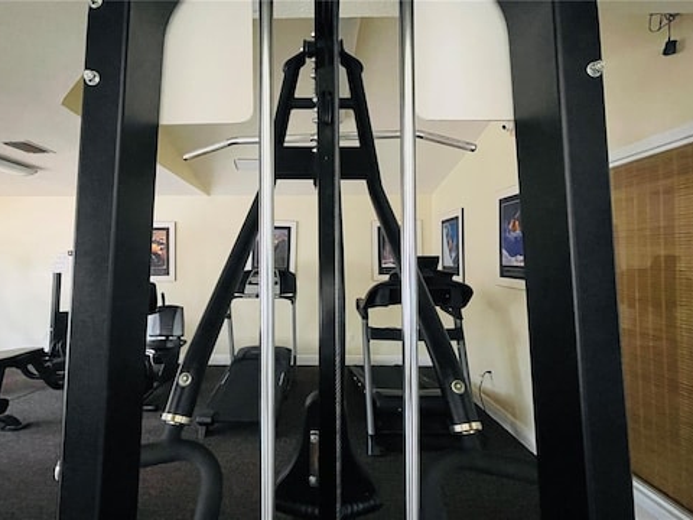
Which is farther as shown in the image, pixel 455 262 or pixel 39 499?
pixel 455 262

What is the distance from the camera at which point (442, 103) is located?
0.86 m

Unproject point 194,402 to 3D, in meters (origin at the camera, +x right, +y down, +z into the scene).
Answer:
(-0.38, 0.35, 0.93)

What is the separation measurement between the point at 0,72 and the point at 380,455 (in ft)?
10.5

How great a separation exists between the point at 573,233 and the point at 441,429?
261cm

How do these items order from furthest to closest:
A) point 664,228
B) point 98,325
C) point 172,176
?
1. point 172,176
2. point 664,228
3. point 98,325

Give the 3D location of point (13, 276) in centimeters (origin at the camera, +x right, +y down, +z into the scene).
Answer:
(-460, 23, 496)

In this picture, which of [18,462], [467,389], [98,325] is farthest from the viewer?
[18,462]

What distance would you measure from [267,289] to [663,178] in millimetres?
2065

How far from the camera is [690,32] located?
1.78 meters

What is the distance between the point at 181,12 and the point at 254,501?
94.9 inches

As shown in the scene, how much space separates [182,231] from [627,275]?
15.4ft

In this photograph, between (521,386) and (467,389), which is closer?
(467,389)

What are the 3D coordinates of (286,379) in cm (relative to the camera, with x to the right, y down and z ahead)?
(-62, 120, 388)

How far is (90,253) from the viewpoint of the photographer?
2.33 feet

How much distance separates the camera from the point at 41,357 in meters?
3.35

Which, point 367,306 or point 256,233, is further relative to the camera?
point 367,306

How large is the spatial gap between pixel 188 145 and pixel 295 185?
132cm

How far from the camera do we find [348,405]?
3.77m

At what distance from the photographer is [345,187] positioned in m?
4.66

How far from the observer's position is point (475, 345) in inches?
148

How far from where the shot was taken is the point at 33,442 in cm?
279

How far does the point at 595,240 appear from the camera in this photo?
2.59 ft
